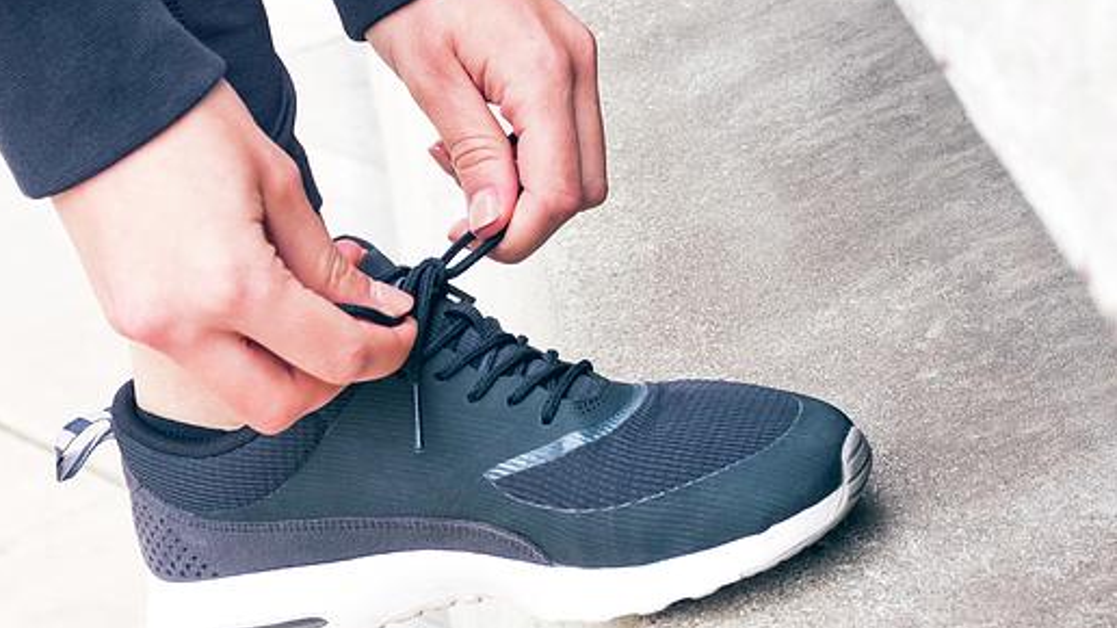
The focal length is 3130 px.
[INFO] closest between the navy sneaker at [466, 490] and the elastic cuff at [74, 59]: elastic cuff
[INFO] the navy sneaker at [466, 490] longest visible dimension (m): 0.30
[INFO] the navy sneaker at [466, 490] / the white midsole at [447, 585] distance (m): 0.05
